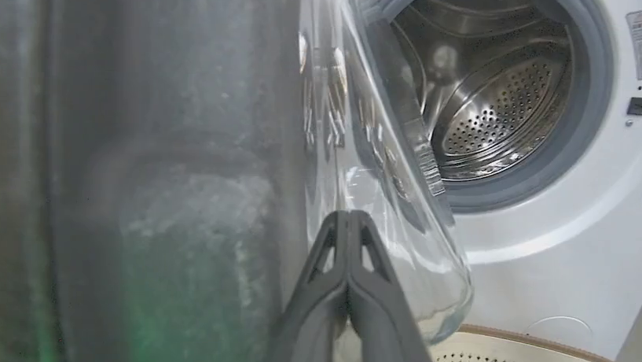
- Compute the depth of the point at [517, 295] in camera coordinates.
- It's roughly 567 mm from the lens.
- closer one? the point at [508, 242] / the point at [430, 79]
- The point at [508, 242] is in front.
- Along the viewing direction, how far away is the point at [453, 32]?
- Maybe 770 mm.
- Would the point at [486, 245] be more than 300 mm from the camera in this shot? Write 1 for yes and 0 for no.
- 1
- For the point at [471, 216] and the point at [463, 27], whose distance to the camera is larger?
- Looks like the point at [463, 27].
